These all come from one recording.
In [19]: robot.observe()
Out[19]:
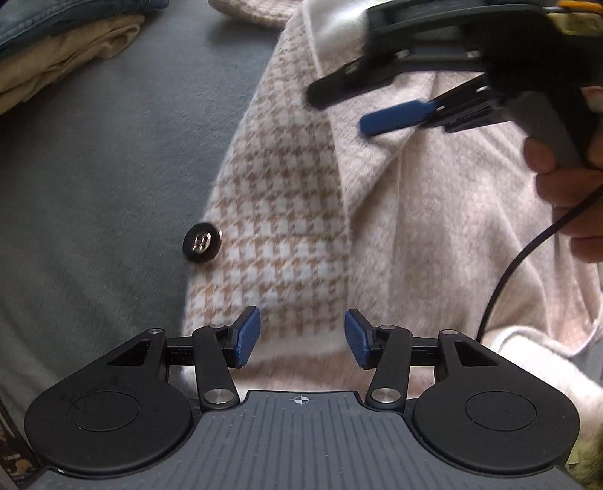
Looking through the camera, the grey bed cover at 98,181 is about 6.7 inches away.
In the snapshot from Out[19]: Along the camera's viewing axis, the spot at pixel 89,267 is 6.3 inches out.
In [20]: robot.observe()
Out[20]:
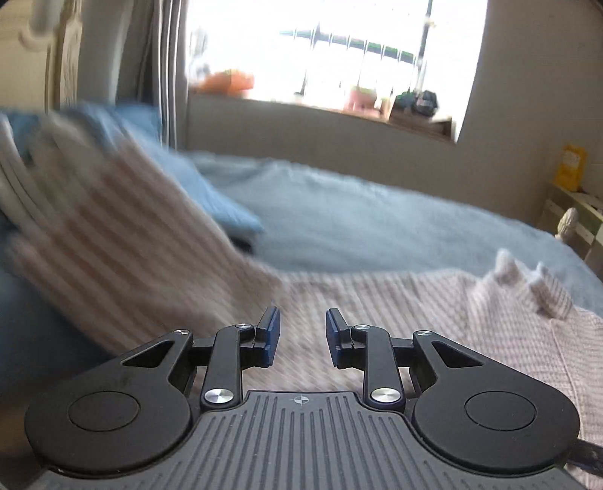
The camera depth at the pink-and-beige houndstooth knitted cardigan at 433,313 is 12.3 inches.
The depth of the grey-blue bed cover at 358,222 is 20.1 inches.
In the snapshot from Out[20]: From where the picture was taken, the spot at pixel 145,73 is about 35.7 inches away.
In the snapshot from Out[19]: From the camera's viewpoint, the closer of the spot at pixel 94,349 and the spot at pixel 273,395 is the spot at pixel 273,395.
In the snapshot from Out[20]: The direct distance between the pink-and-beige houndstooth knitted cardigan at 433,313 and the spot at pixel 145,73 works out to 51.9 inches.
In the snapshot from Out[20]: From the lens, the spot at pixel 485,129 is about 46.5 inches away.
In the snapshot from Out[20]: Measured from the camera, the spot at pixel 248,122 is 49.4 inches away.
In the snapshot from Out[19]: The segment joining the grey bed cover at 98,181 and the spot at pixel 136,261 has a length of 2.9 inches.
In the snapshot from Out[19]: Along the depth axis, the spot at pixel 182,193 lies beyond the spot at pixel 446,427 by 5.4 inches.
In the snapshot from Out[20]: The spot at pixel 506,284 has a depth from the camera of 15.2 inches.
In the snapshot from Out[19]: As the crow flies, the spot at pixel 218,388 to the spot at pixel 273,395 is 0.6 inches.
